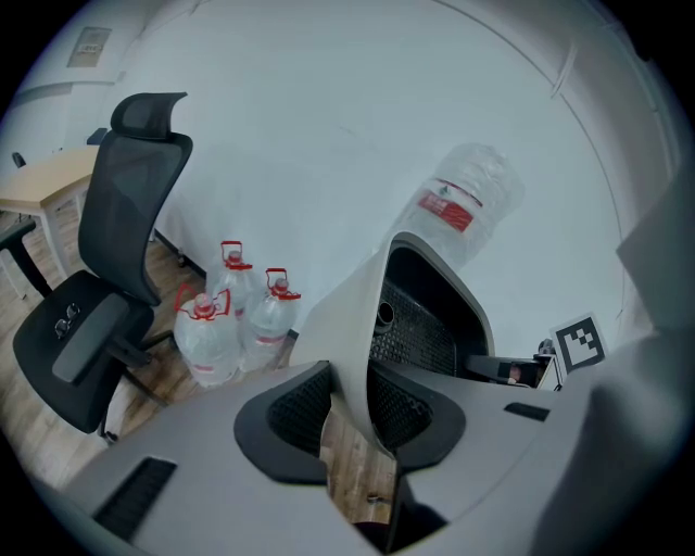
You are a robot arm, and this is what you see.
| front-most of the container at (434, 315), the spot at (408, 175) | the container at (434, 315) |
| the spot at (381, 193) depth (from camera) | 580 mm |
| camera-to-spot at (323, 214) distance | 646 mm |
